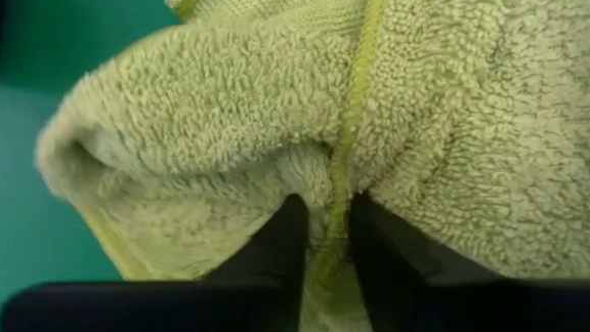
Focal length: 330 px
### Find the distance between the point at (x=85, y=135) and the camera. Give it in millimetres.
96 mm.

### Find the distance between the point at (x=530, y=268) and the camera. Give it in millimetres.
91 mm.

### Find the distance between the point at (x=535, y=131) and the camera. Give it in millimetres.
90 mm.

### Find the distance between the point at (x=449, y=40) and the camera. Give it in millimetres.
91 mm.

